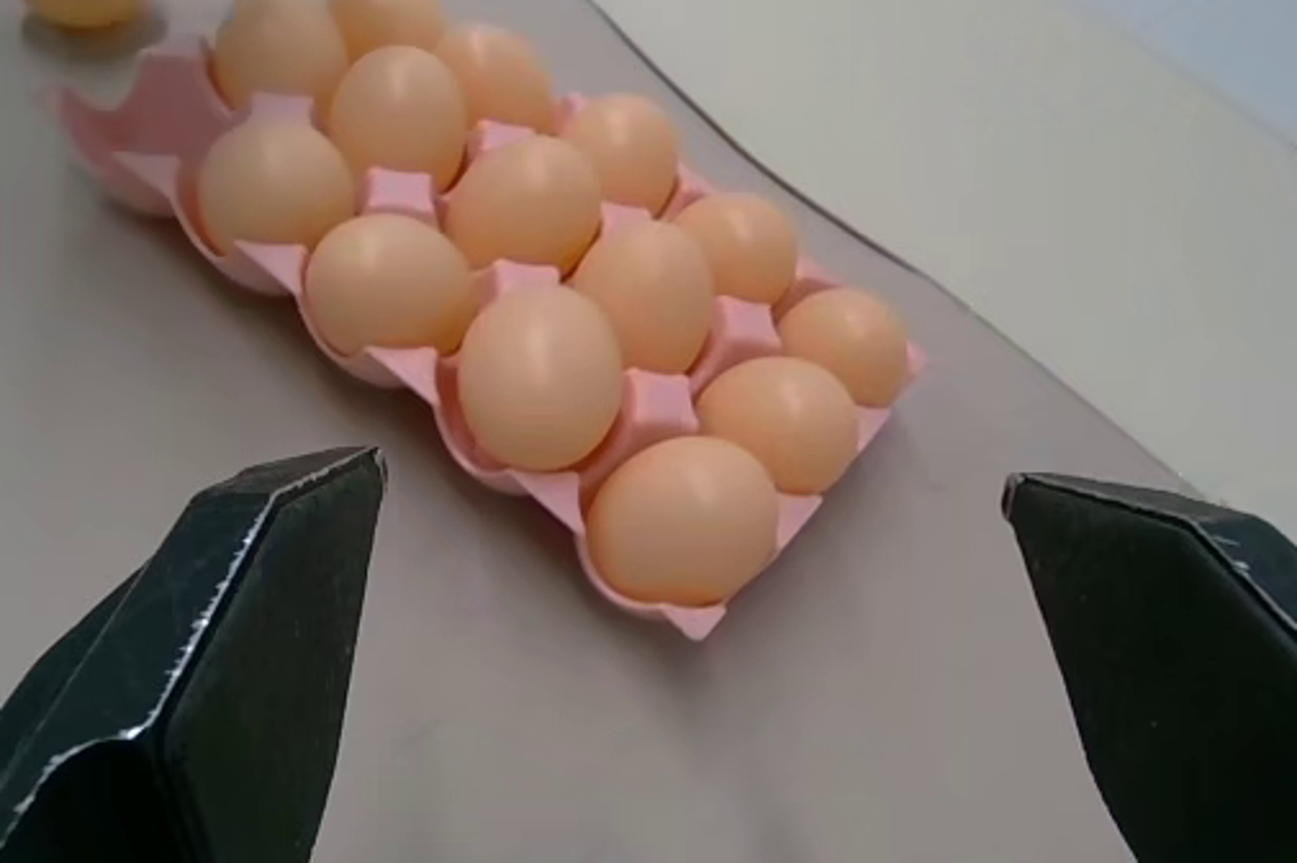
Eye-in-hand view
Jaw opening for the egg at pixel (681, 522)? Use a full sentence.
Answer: The real width of the egg at pixel (681, 522) is roughly 0.043 m.
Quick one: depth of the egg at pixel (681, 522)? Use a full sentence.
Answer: Looking through the camera, the egg at pixel (681, 522) is about 0.227 m away.
